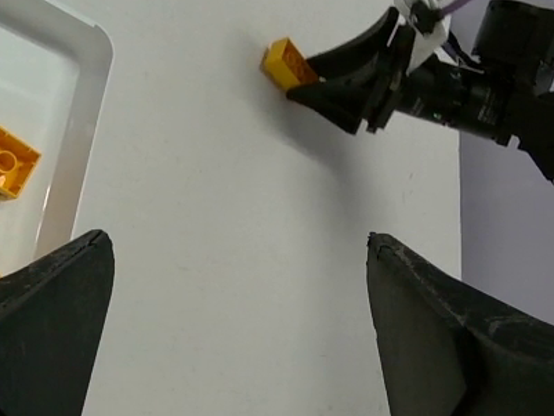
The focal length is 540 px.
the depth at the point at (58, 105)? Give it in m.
That's 0.359 m.
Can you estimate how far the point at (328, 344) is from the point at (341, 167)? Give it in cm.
My estimate is 19.5 cm.
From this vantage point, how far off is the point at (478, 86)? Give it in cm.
Roughly 47.8 cm from the viewpoint.
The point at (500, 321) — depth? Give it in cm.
The camera is 8.7 cm from the point at (500, 321).
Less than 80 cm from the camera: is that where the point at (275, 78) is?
Yes
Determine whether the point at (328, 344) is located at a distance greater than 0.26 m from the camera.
Yes
